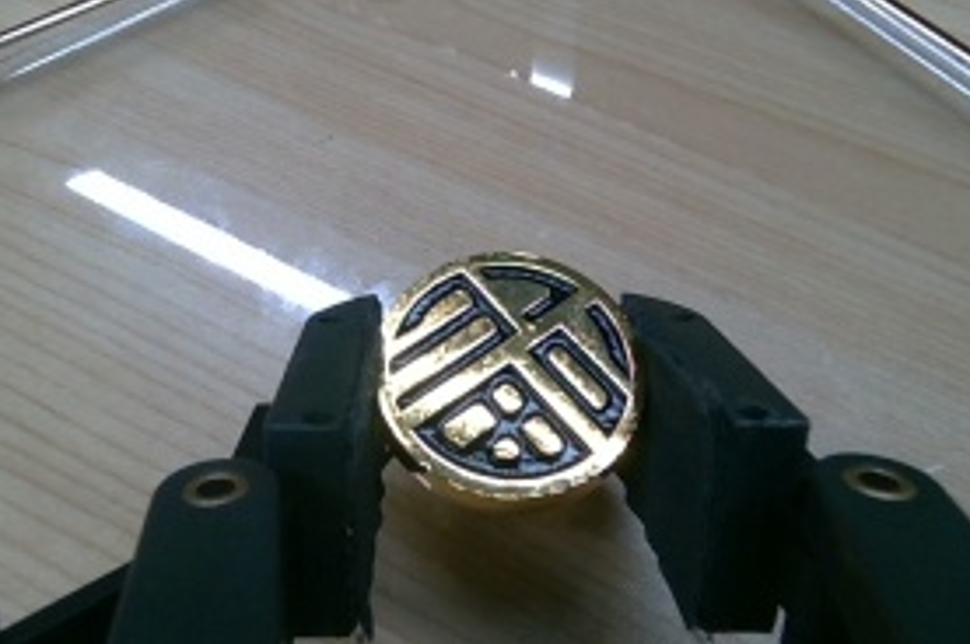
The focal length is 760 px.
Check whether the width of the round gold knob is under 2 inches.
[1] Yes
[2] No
[1] Yes
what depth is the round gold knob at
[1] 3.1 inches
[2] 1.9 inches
[1] 3.1 inches
